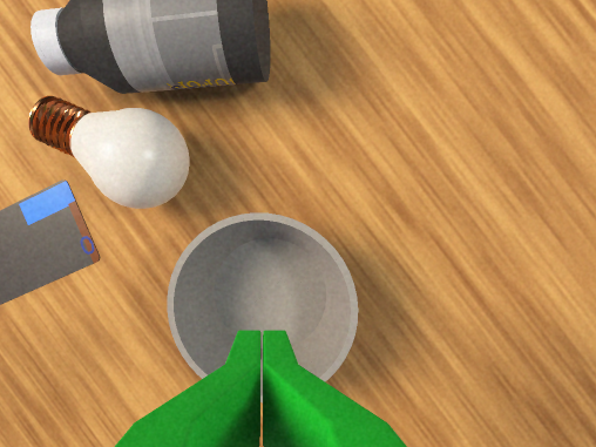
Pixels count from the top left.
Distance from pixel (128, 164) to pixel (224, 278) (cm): 8
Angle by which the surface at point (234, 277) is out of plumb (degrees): 90
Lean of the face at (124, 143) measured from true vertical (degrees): 75
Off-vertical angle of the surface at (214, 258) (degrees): 19
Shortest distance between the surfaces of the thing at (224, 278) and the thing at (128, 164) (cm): 3
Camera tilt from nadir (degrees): 5
